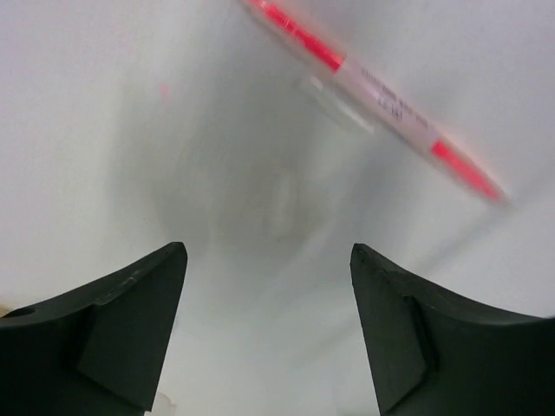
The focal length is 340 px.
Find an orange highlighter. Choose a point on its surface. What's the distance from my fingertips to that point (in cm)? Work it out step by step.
Where the fingertips would meet: at (266, 250), depth ~ 14.9 cm
Orange highlighter: at (349, 74), depth ~ 12.3 cm
Ahead = object depth - fingertip depth = 12.3 - 14.9 = -2.6 cm
Right of the fingertips ~ 3.1 cm
Down from the fingertips ~ -6.7 cm
Distance = sqrt(ahead**2 + right**2 + down**2) = sqrt((-2.6)**2 + 3.1**2 + (-6.7)**2) = 7.8 cm
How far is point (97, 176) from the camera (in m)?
0.164
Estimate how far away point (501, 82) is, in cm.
12.0
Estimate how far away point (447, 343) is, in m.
0.066
